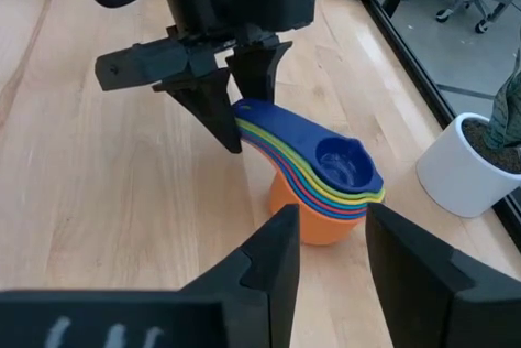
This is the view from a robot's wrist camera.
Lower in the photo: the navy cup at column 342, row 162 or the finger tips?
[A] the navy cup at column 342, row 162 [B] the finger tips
[B]
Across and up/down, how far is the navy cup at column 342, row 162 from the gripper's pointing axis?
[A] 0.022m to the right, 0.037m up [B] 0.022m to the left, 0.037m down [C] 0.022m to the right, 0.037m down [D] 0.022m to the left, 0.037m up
[C]
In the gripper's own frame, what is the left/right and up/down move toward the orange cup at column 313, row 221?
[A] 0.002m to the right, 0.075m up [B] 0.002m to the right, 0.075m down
[B]
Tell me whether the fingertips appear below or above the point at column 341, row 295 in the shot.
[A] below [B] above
[B]
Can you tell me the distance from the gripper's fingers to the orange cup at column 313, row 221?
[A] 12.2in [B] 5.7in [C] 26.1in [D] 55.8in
[B]
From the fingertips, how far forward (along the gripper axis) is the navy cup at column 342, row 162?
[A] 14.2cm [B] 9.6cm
[A]
